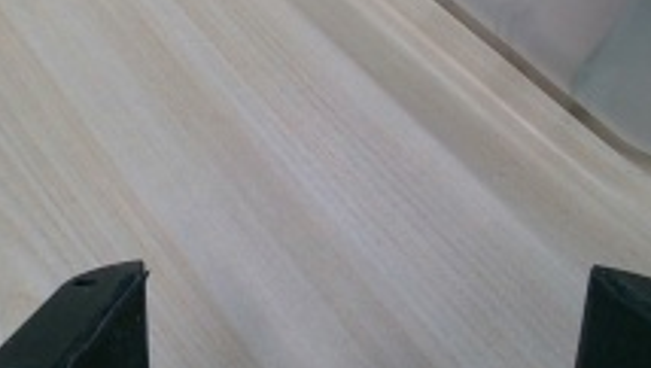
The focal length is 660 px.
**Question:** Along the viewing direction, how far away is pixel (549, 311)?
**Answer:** 140 millimeters.

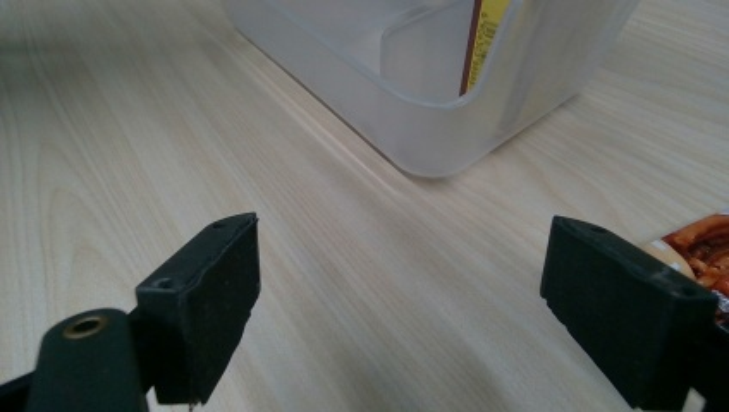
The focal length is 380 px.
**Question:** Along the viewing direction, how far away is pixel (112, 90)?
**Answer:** 231 millimeters.

